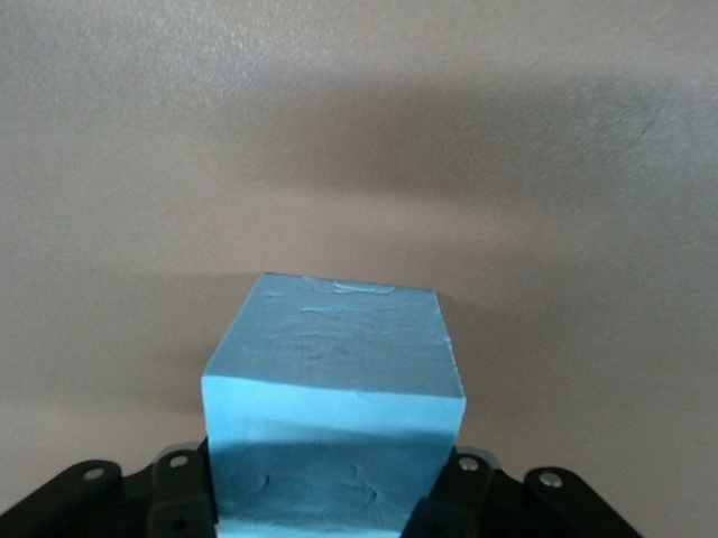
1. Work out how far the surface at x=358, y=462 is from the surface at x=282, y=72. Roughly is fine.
It's about 11 cm.
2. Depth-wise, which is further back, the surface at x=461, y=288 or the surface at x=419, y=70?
The surface at x=461, y=288 sits farther back.
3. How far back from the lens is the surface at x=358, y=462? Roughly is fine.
11 cm from the camera.
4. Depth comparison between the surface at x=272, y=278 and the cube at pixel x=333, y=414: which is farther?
That's the surface at x=272, y=278.
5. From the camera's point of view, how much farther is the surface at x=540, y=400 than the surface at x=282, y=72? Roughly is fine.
The surface at x=540, y=400 is 4 cm farther back.
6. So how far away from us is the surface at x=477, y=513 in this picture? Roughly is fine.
About 9 cm.
